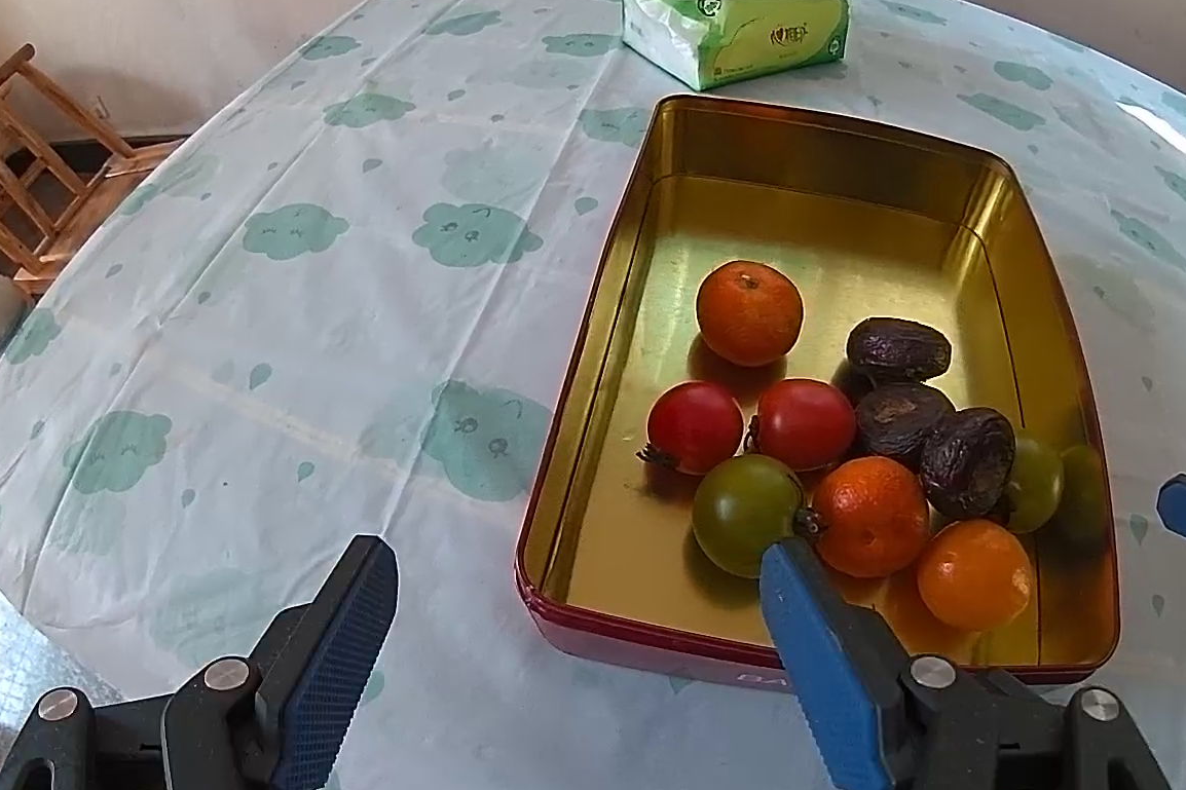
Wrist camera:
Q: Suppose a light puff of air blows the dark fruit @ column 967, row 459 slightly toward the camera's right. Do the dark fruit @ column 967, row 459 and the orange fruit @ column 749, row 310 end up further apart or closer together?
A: further apart
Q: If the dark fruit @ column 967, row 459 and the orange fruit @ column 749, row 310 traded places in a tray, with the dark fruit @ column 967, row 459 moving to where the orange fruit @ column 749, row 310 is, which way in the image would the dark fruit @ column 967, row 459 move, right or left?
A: left
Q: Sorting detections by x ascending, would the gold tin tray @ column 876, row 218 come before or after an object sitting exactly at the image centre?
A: after
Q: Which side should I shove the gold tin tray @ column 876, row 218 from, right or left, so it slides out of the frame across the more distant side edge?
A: right
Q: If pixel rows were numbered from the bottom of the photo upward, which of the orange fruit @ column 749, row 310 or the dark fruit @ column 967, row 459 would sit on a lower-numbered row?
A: the dark fruit
